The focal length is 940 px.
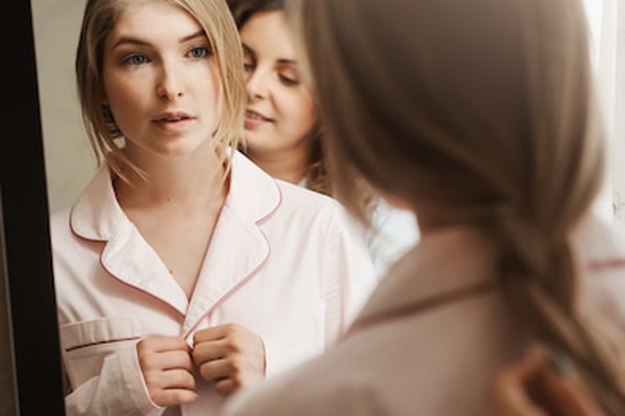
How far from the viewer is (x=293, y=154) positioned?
118 centimetres

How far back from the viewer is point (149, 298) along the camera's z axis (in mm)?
1179

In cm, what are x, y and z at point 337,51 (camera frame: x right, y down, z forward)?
(2, -11, 66)

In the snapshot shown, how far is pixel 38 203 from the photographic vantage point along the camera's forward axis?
126cm

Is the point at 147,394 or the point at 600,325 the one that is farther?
the point at 147,394

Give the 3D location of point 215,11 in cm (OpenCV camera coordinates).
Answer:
(-12, -25, 118)

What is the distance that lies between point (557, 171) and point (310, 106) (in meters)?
0.58

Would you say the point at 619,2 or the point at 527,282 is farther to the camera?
the point at 619,2

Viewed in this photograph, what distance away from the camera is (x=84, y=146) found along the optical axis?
1.21 meters

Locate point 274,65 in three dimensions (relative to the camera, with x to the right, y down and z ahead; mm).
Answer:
(-47, -177, 1173)

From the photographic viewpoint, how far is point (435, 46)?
0.63 metres

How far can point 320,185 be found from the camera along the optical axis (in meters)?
1.18

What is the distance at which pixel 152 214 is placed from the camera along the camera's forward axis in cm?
120

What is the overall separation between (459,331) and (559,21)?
0.22 metres

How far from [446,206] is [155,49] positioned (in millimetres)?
633

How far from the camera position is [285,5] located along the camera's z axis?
3.89 ft

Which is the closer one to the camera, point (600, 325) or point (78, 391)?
point (600, 325)

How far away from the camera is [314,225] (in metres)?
1.18

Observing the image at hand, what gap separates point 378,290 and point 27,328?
743 mm

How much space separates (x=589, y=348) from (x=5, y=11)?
95 cm

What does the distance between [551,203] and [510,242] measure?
49 millimetres
